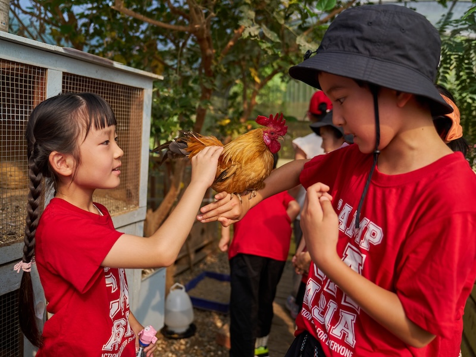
[request] Find which of the white plastic jug seen at (178, 309) and the black bucket hat seen at (379, 52) lies farther from the camera.
[reply] the white plastic jug
[request] Who's farther from the camera here, the spot at (392, 58) or the spot at (12, 156)?
[reply] the spot at (12, 156)
[request] Depth estimate for the spot at (434, 205), please.
[reply] 1.11 meters
[request] For this image, determine the depth of the spot at (23, 75).
[reply] 1.60 meters
[request] Calculate the distance from the black bucket hat seen at (379, 52) to the spot at (23, 75).
[reply] 1.00 meters
